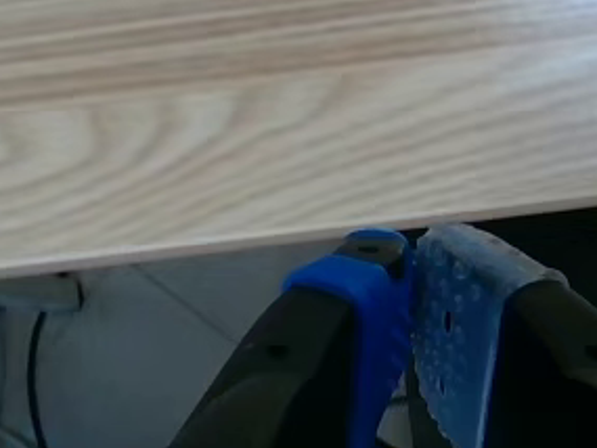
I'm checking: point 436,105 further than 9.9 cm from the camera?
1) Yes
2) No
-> 1
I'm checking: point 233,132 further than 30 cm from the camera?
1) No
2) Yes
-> 1
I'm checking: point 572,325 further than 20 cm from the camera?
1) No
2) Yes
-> 1
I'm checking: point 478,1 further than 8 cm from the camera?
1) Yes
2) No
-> 1
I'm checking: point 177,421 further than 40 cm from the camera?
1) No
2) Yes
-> 2
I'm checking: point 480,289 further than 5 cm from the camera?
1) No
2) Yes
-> 2
